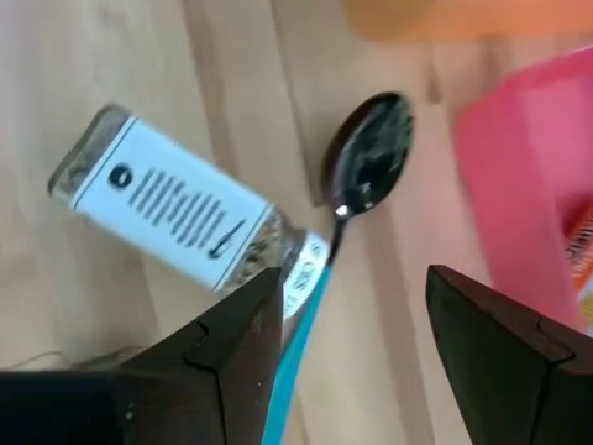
Of the two sideways gaps around the seasoning jar, is the gap to the left border the larger one?
no

Suppose the image were accidentally flipped left-to-right. On which side of centre would the seasoning jar then be, right or left?
right

Which half, top or bottom, does the orange bin seen at (x=386, y=19) occupy after the frame is given a three-quarter turn clockwise?
top

